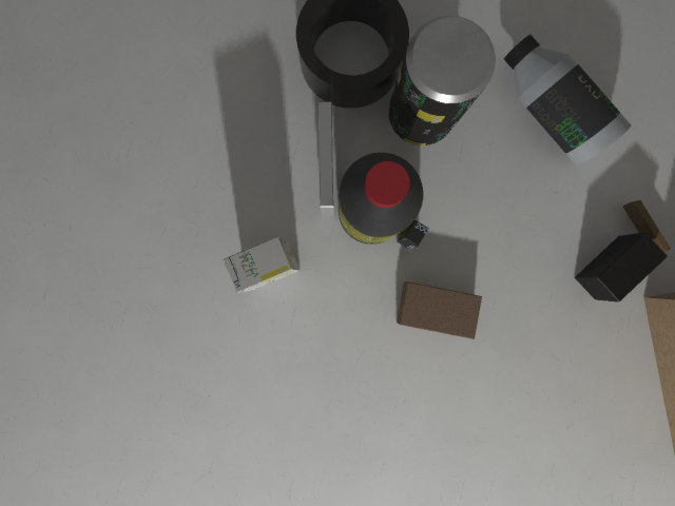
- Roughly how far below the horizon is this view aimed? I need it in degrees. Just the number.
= 87
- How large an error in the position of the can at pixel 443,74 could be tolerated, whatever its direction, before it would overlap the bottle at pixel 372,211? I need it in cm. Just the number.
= 4.3
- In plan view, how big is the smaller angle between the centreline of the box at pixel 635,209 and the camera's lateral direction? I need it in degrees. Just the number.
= 59
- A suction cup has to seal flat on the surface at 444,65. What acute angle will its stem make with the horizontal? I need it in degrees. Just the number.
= 90
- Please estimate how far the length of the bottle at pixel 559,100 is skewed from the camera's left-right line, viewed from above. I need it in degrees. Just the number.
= 50
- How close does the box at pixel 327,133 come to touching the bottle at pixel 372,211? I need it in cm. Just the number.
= 0.4
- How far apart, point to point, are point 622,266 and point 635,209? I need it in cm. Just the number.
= 6.6
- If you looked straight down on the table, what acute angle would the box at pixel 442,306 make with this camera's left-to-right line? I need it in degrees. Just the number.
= 11
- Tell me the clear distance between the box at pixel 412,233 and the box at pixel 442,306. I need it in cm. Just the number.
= 3.1
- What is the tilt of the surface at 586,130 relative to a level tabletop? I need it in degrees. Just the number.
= 35
